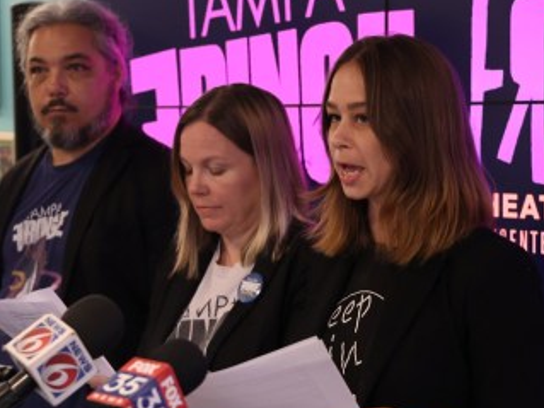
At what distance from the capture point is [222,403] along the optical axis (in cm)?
153

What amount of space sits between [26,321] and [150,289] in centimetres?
51

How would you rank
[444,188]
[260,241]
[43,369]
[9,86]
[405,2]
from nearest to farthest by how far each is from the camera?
[43,369]
[444,188]
[260,241]
[405,2]
[9,86]

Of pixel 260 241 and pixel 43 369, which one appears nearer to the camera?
pixel 43 369

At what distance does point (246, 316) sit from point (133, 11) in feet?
4.62

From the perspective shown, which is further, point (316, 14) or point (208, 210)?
point (316, 14)

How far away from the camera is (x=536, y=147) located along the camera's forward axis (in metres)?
2.41

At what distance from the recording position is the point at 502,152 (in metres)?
2.46

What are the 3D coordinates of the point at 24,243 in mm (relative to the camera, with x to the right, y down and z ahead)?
(-564, 90, 2573)

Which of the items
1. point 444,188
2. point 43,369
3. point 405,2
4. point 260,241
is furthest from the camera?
point 405,2

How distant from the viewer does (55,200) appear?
2.56 meters

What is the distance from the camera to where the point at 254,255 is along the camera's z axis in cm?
210

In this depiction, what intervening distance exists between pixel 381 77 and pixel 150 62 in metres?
1.44

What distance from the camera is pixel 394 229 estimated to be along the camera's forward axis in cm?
178

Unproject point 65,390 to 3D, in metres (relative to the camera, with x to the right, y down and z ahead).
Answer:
(-0.20, 0.18, 1.11)

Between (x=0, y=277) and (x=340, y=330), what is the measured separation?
112 cm

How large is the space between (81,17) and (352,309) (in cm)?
119

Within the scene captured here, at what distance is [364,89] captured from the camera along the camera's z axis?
70.1 inches

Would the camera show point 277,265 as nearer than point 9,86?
Yes

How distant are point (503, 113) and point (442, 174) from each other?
749 millimetres

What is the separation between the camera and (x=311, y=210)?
2305 mm

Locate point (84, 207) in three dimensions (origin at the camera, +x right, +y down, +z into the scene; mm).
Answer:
(-410, 8, 2475)

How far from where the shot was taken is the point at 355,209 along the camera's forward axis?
1.90 meters
